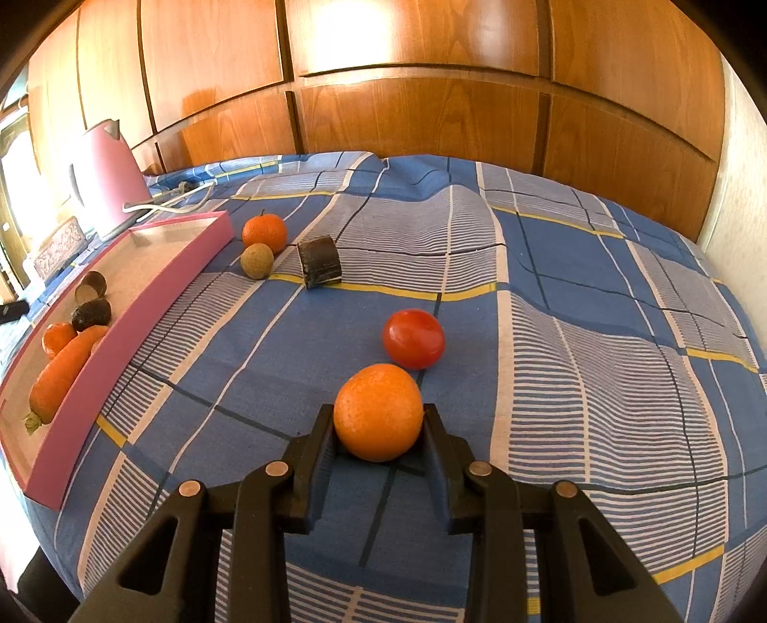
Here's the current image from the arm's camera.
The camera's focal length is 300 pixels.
If the image is revealed gradually from the bottom up, which of the small greenish fruit @ (257, 260) or the orange @ (379, 407) appears last?
the small greenish fruit
If a robot asked for the item further left, in the camera's view, chose wrongly, which did it take, the orange @ (379, 407) or the small greenish fruit @ (257, 260)?
the orange
Would choosing the small greenish fruit @ (257, 260) be an error if the request was for whichever of the small greenish fruit @ (257, 260) and the red tomato @ (413, 338) is further left in the image?
no
If the two were slid sideways, each keeping its distance from the camera, until they overlapped in the picture, which of the small greenish fruit @ (257, 260) or the red tomato @ (413, 338) would be on top?
the red tomato
